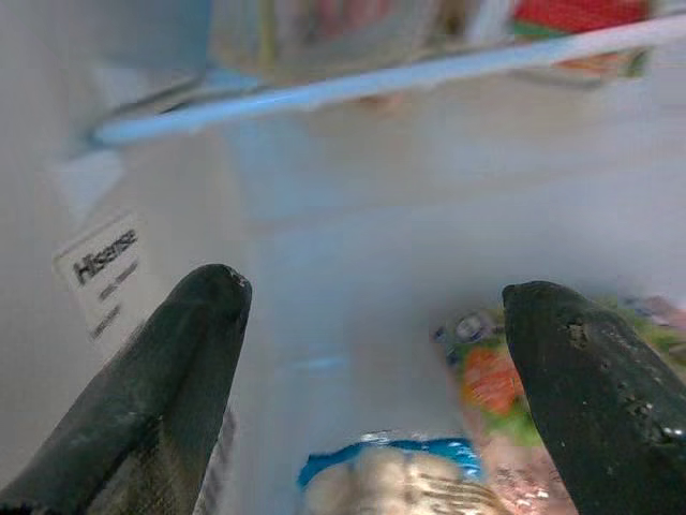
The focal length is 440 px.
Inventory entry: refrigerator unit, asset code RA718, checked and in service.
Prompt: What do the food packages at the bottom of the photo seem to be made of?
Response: Thin plastic film

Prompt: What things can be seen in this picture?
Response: Two dark gripper fingers, a shelf with some items on it, a label on the wall, and packaged food in plastic bags are in view.

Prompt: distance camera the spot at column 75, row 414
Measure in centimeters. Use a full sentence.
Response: The spot at column 75, row 414 sits 5.9 centimeters from the camera.

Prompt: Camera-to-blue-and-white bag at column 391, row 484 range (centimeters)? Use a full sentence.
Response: Seen from the camera, the blue-and-white bag at column 391, row 484 lies at a depth of 19.3 centimeters.

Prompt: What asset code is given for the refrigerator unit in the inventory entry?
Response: The asset code given is RA718.

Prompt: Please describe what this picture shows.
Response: A gripper with two dark fingers is reaching into a pale fridge interior, with bagged food below and a shelf holding more items above.

